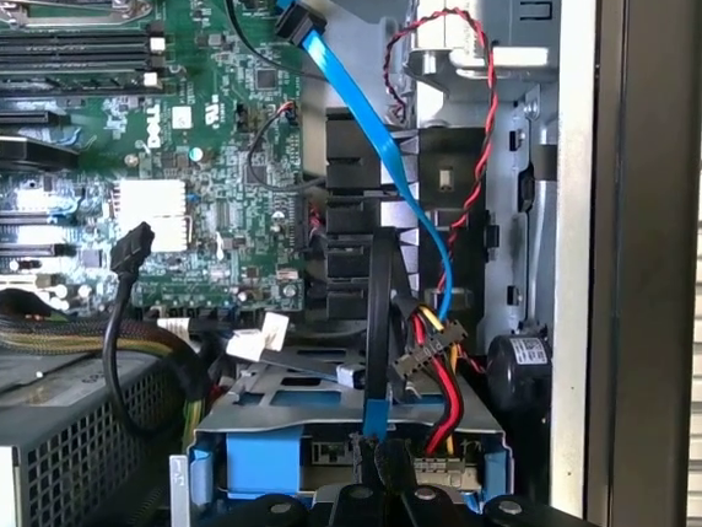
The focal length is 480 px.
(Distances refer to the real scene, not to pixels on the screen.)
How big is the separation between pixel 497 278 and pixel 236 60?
20.5 cm

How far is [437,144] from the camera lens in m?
0.22

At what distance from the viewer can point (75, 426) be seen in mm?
197

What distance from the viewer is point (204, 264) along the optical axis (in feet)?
1.00

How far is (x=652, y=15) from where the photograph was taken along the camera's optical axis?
147 mm

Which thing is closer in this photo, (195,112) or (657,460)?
(657,460)

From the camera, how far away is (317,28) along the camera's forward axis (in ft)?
0.59

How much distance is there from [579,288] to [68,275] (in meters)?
0.29

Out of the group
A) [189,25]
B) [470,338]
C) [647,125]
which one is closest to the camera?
[647,125]

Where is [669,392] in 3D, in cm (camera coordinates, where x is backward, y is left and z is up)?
(-15.3, -10.1, -4.1)

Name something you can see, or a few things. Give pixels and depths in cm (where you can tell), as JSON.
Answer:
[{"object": "light-blue flat data cable", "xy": [374, 127]}, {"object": "green motherboard", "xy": [136, 146], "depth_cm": 30.0}]

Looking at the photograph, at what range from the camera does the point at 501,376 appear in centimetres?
19.0

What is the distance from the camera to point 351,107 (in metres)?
0.18

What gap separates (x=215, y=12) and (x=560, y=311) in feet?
0.88

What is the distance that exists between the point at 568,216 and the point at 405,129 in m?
0.10

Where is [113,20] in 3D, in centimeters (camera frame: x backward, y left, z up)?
(-29.3, 14.5, 14.8)

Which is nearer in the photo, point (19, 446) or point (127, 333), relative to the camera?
point (19, 446)

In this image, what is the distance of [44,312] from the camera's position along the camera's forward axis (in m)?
0.26
